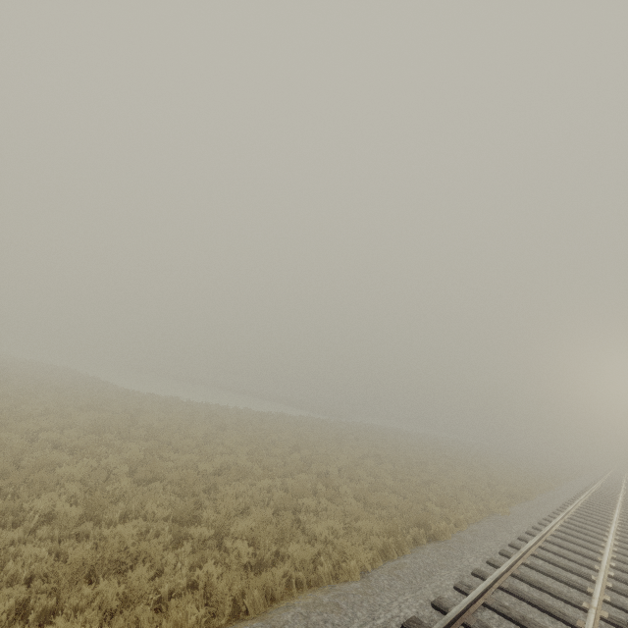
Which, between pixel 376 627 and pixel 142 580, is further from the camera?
pixel 142 580

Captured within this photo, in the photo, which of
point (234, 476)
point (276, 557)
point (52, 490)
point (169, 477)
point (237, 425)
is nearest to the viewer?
point (276, 557)

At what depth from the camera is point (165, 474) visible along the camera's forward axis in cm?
1012

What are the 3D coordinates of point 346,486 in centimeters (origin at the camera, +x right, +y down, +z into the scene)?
(128, 673, 1227)

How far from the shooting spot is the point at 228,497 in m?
8.55

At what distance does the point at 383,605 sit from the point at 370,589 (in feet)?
1.53

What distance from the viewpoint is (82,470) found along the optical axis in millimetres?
8633

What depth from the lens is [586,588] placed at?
7469 millimetres

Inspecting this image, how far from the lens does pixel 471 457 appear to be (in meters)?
29.3

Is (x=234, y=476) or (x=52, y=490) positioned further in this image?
(x=234, y=476)

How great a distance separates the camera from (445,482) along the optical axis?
17.3m

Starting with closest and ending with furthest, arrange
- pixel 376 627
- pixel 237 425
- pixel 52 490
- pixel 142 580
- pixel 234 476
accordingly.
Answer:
pixel 376 627 → pixel 142 580 → pixel 52 490 → pixel 234 476 → pixel 237 425

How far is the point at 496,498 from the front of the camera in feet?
52.4

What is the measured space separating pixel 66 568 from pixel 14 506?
2985 millimetres

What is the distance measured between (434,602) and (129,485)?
25.0ft

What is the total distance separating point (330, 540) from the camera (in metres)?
8.40

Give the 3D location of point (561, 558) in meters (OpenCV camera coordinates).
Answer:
(7.22, 7.14, 9.16)

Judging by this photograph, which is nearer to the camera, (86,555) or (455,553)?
(86,555)

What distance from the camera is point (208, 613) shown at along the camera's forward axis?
199 inches

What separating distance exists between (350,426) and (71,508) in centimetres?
3328
